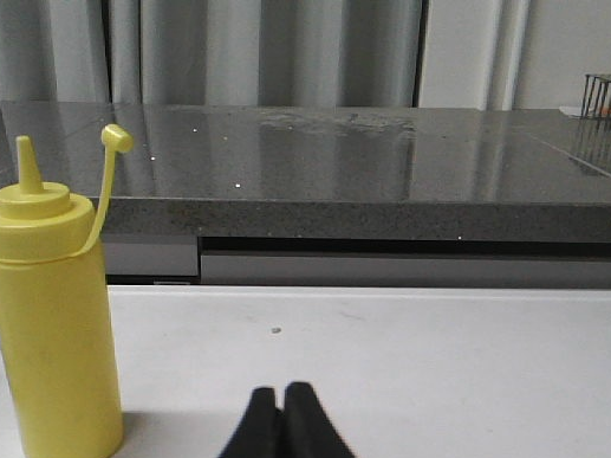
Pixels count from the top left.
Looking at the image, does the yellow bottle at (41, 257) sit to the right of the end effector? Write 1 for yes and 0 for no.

0

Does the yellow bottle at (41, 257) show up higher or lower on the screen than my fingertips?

higher

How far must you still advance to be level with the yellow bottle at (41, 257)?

7.4 inches

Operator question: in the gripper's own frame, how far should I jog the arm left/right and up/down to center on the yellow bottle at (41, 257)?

left: 5.1 inches; down: 1.2 inches

